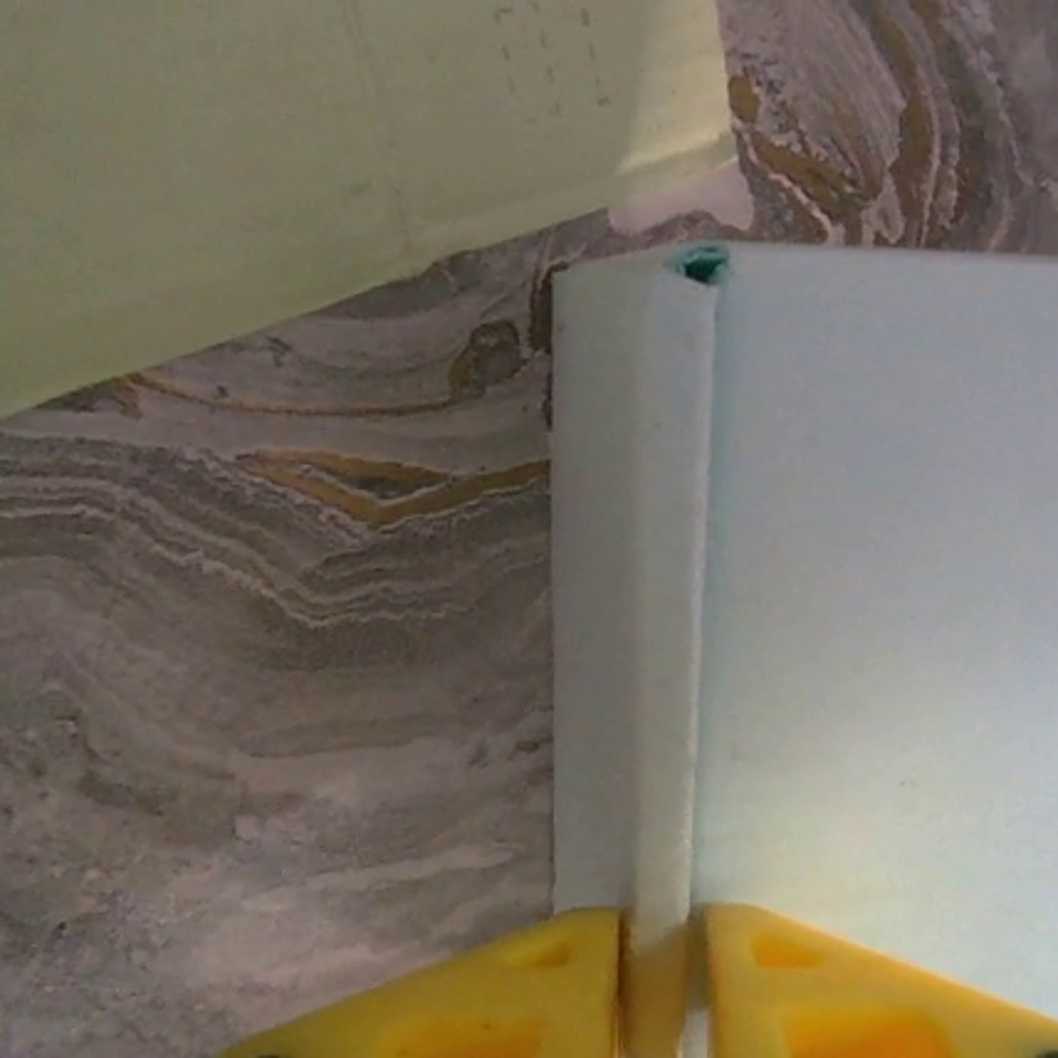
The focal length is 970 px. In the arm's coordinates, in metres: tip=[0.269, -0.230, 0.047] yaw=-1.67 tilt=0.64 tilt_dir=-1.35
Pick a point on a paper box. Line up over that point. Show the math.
Paper box: at (990, 582)
Spot straight below the gripper: (547, 864)
Offset right in the picture ≈ 0.031 m
Offset up in the picture ≈ 0.034 m
Picture right, in the arm's axes = (cos(yaw), sin(yaw)) = (cos(-1.67), sin(-1.67)) = (-0.099, -0.995)
Picture up, in the arm's axes = (-sin(yaw), cos(yaw)) = (0.995, -0.099)
Move = offset right × picture right + offset up × picture up = 0.031 × (-0.099, -0.995) + 0.034 × (0.995, -0.099) = (0.031, -0.034) m
New position = tip + move = (0.269, -0.230) + (0.031, -0.034) = (0.300, -0.264) m
Length of the move = √(0.031² + (-0.034)²) = 0.046 m
Already lined up (within 0.02 m)? 0.046 ≥ 0.02, so no
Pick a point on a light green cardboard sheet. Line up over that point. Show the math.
Light green cardboard sheet: at (95, 191)
Spot straight below the gripper: (547, 864)
Offset right in the picture ≈ -0.036 m
Offset up in the picture ≈ 0.070 m
Picture right, in the arm's axes = (cos(yaw), sin(yaw)) = (cos(-1.67), sin(-1.67)) = (-0.099, -0.995)
Picture up, in the arm's axes = (-sin(yaw), cos(yaw)) = (0.995, -0.099)
Move = offset right × picture right + offset up × picture up = -0.036 × (-0.099, -0.995) + 0.070 × (0.995, -0.099) = (0.073, 0.029) m
New position = tip + move = (0.269, -0.230) + (0.073, 0.029) = (0.342, -0.201) m
Length of the move = √(0.073² + 0.029²) = 0.079 m
Already lined up (within 0.02 m)? 0.079 ≥ 0.02, so no
